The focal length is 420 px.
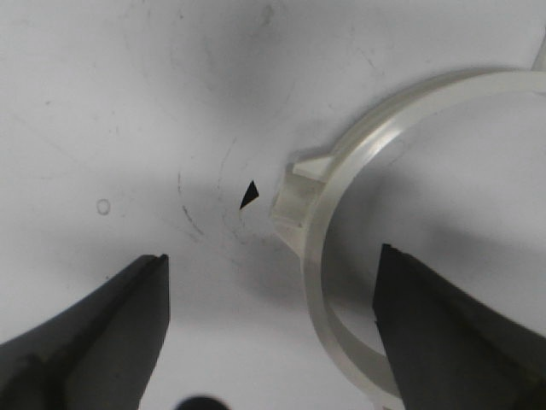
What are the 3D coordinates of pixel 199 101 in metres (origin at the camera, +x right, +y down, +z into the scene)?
(-0.025, -0.029, 0.142)

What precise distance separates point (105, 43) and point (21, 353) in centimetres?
10.1

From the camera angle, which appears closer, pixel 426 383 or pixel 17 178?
pixel 426 383

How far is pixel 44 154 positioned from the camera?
0.477 feet

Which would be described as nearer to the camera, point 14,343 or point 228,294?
point 14,343

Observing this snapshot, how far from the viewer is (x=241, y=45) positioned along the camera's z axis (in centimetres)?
13.7

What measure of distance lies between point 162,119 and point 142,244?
47mm

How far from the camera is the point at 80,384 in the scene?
0.229ft

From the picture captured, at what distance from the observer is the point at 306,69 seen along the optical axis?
5.50 inches

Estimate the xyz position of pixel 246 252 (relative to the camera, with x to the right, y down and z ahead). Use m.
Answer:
(-0.010, 0.025, 0.157)

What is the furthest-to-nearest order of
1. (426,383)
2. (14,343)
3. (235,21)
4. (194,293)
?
(194,293), (235,21), (426,383), (14,343)

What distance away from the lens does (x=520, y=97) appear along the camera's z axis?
0.471 ft

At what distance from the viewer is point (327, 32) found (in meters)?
0.137

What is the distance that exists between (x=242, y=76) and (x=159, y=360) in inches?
4.55

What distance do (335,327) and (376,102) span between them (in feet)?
0.272

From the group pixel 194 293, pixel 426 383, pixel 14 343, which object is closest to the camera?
pixel 14 343

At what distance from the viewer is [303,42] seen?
138 millimetres

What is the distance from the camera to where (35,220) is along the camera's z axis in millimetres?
152

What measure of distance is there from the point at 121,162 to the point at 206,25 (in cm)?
5.5

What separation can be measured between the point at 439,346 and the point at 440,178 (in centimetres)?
7.7

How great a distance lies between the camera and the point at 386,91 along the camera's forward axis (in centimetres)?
14.2

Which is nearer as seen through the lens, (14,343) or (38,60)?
(14,343)

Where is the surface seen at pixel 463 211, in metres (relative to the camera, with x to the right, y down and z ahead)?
(0.070, 0.009, 0.154)
